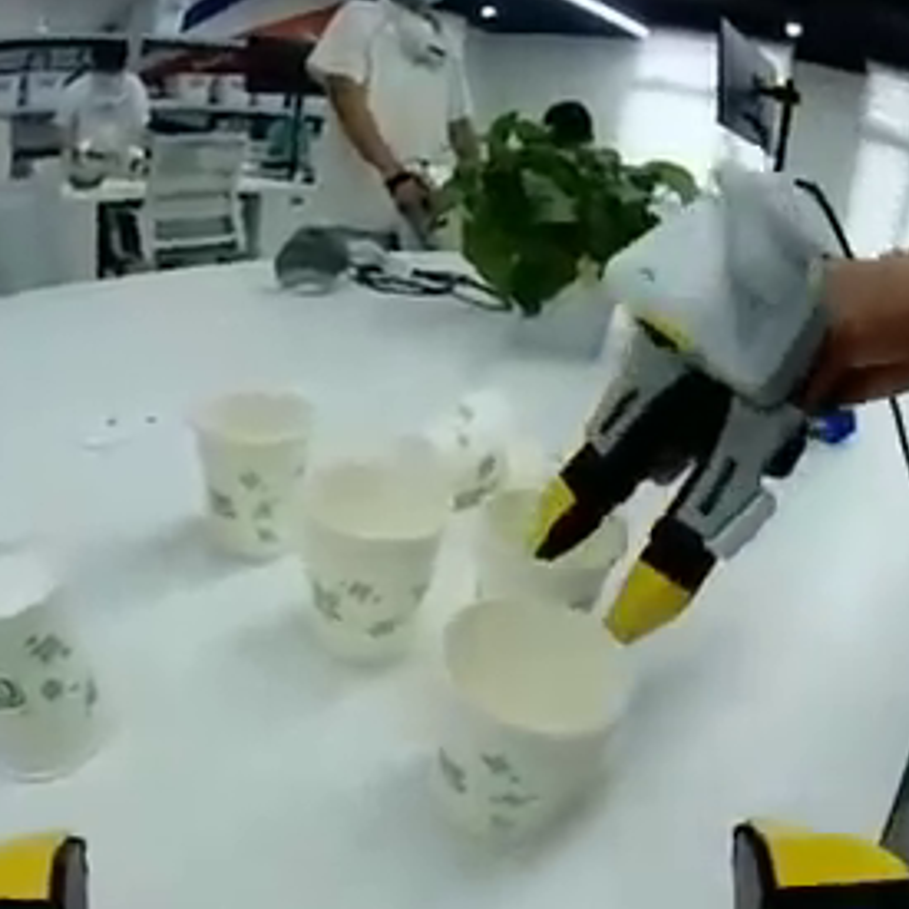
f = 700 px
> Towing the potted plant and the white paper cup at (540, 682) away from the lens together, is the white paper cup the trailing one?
yes
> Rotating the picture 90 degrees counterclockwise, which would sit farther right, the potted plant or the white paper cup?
the white paper cup
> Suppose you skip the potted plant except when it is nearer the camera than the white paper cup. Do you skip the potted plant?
yes
